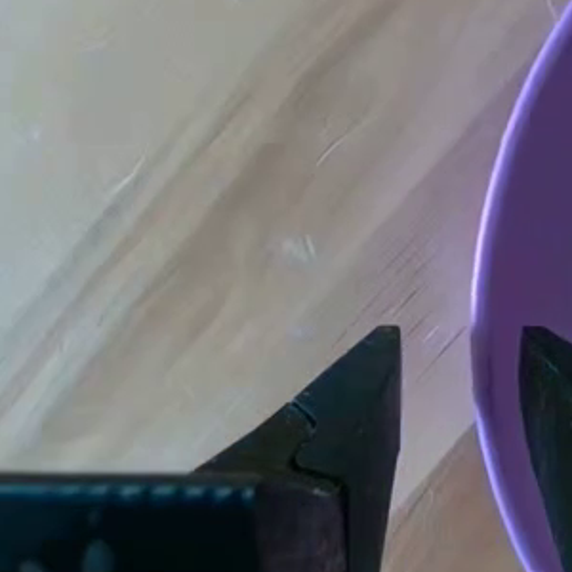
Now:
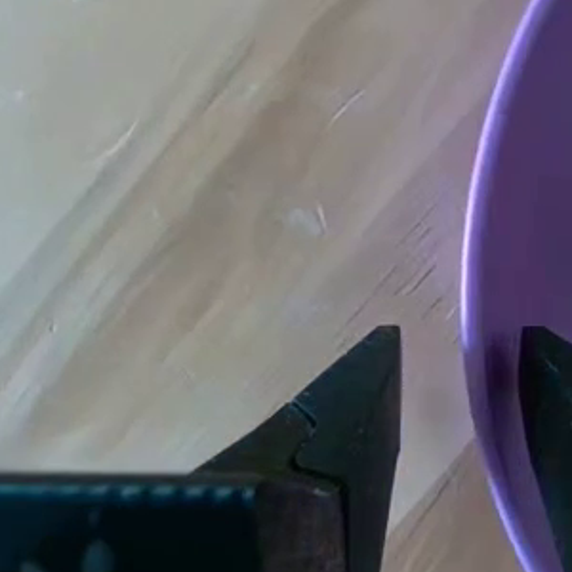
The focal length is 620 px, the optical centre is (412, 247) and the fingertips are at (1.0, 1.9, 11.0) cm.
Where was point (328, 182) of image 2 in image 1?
[317, 216]
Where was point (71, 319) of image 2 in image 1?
[81, 338]
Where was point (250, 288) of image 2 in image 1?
[246, 311]
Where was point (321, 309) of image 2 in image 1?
[311, 330]
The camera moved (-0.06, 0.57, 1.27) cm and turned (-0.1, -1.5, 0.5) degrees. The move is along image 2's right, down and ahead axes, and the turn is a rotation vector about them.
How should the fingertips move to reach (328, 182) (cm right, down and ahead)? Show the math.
Same point in image 1: (317, 216)
Lens distortion: small
Corrected for the turn = (317, 216) rotated by (0.1, 1.5, -0.5) degrees = (333, 216)
Disparity in y = 216 - 182 = 34 px
Pixels from centre = 216 - 247 = -31 px
Depth = (focal length × move down - pixels from centre × move ahead) / disparity = (620 × 0.57 - (-31) × 1.27) / 34 = (353.4 - (-39.37)) / 34 = 392.77 / 34 = 11.6 cm
Right of the camera = (x - centre x) × depth / focal length = (328 - 412) × 11.6 / 620 = -1.6 cm
Down from the camera = (y - centre y) × depth / focal length = (182 - 247) × 11.6 / 620 = -1.2 cm
Offset = (right, down, depth) - fingertips = (-1.6, -1.2, 11.6) - (1.0, 1.9, 11.0) = (-2.6, -3.1, 0.6) cm
Between the fingers? no
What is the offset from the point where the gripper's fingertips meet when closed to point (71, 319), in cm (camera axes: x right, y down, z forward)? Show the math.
Same point in image 1: (81, 338)
Lens distortion: small
Corrected for the turn = (81, 338) rotated by (0.1, 1.5, -0.5) degrees = (102, 338)
Disparity in x = 102 - 71 = 31 px
Pixels from centre = 102 - 412 = -310 px
Depth = (focal length × move right - pixels from centre × move ahead) / disparity = (620 × (-0.06) - (-310) × 1.27) / 31 = (-37.2 - (-393.7)) / 31 = 356.5 / 31 = 11.5 cm
Right of the camera = (x - centre x) × depth / focal length = (71 - 412) × 11.5 / 620 = -6.3 cm
Down from the camera = (y - centre y) × depth / focal length = (319 - 247) × 11.5 / 620 = 1.3 cm
Offset = (right, down, depth) - fingertips = (-6.3, 1.3, 11.5) - (1.0, 1.9, 11.0) = (-7.3, -0.6, 0.5) cm
Between the fingers? no
